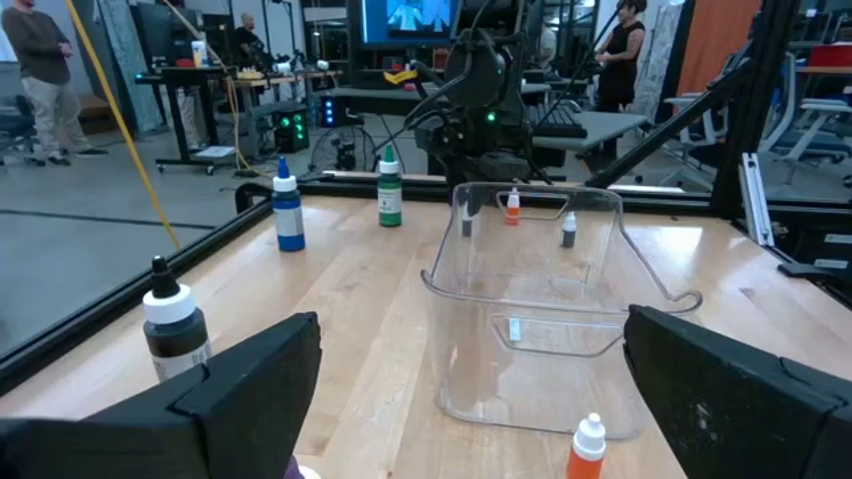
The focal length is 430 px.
tool tip to the container seen at (525,319), distance please Answer: My estimate: 158 mm.
What's the lateral misalignment of the orange bottle seen at (590,437) relative to the jaws? Answer: Probably 77 mm right.
Camera frame question: should the TCP go up or down to point at the orange bottle seen at (590,437)? Answer: Should be down.
Does the TCP fall short of the orange bottle seen at (590,437) after 200 mm along its heading? Return a boolean. Answer: False
